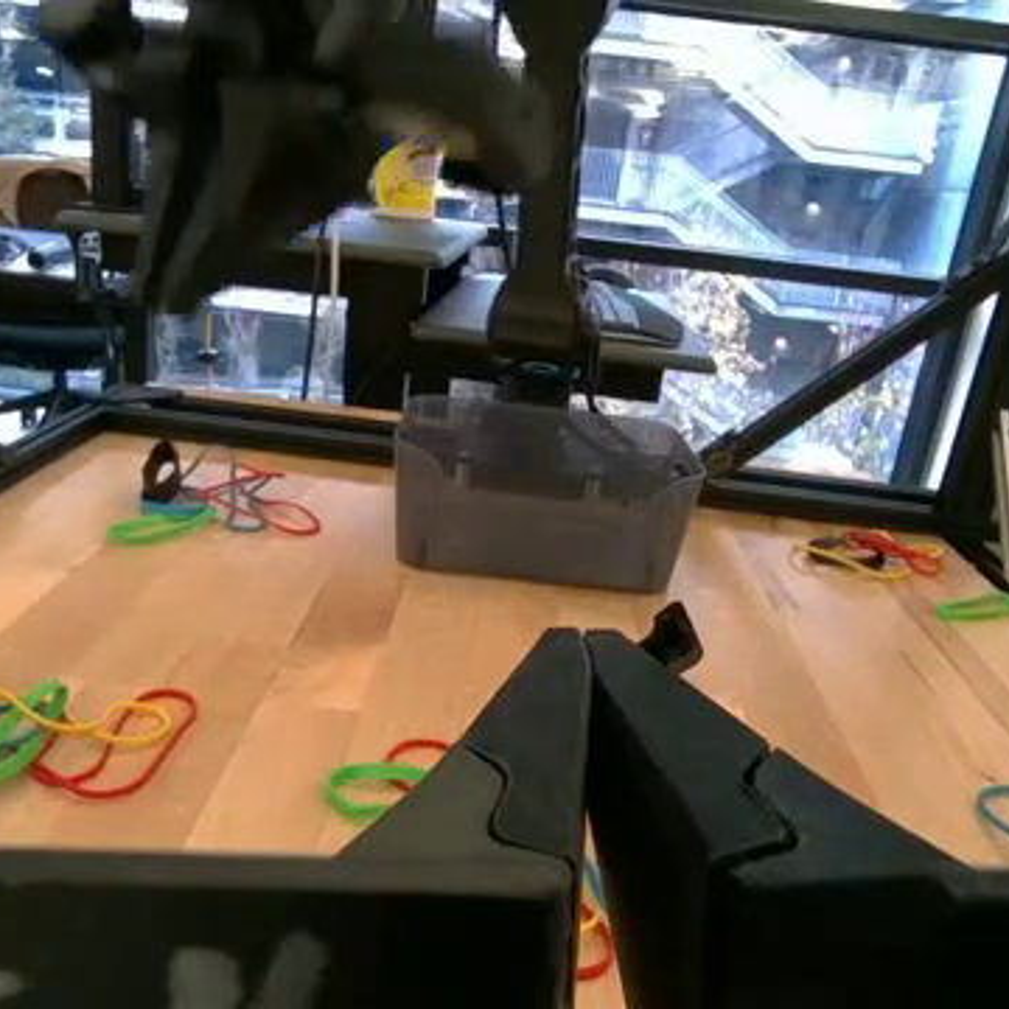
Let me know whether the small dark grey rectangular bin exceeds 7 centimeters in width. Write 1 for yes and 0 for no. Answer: 1
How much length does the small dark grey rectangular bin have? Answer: 18.2 centimeters.
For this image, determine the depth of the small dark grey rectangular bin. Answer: 55.2 centimeters.
